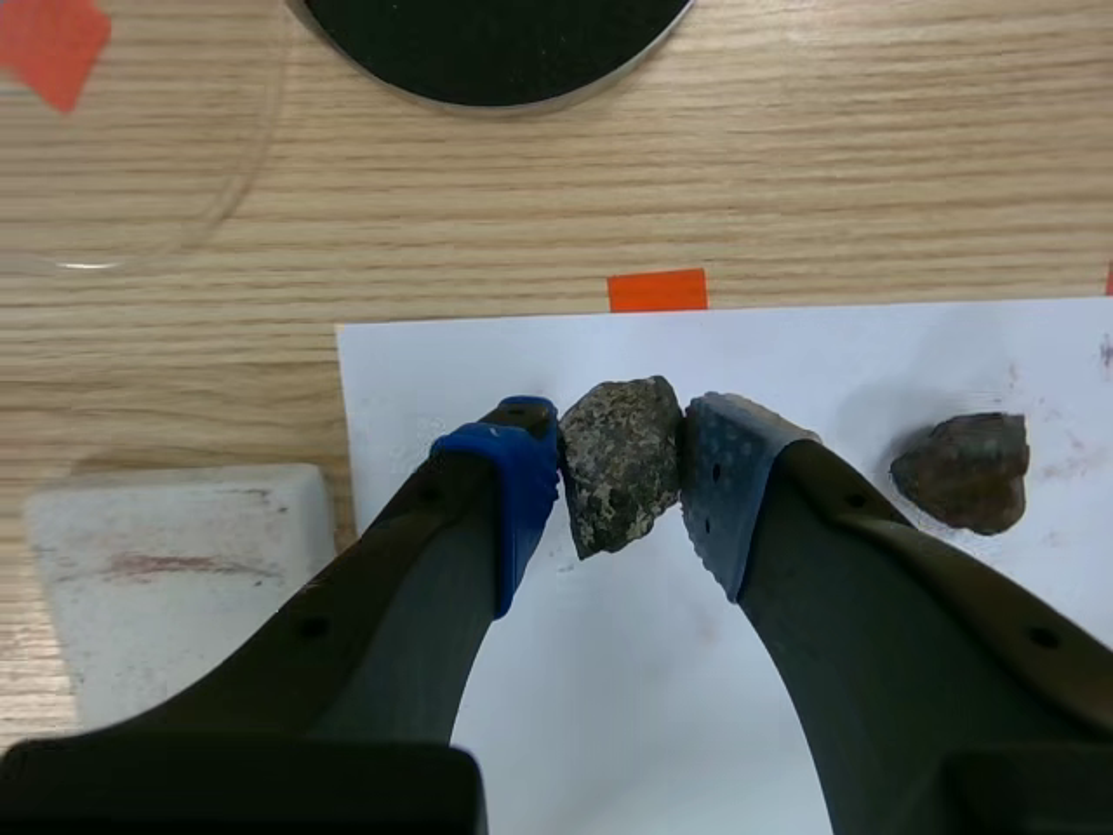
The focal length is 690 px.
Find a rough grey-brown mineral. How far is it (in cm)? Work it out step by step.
Pixel: (619, 435)
Edges: (612, 383), (637, 538)
Size in pixels = sqrt((637 - 612)^2 + (538 - 383)^2) = 157 px
Actual size ≈ 3.2 cm
Depth = focal length * actual size / size in pixels = 690 * 3.2 / 157 = 14.1 cm
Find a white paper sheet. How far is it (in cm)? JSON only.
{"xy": [628, 708], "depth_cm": 16.6}
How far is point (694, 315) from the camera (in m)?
0.144
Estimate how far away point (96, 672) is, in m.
0.152
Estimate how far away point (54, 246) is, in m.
0.144
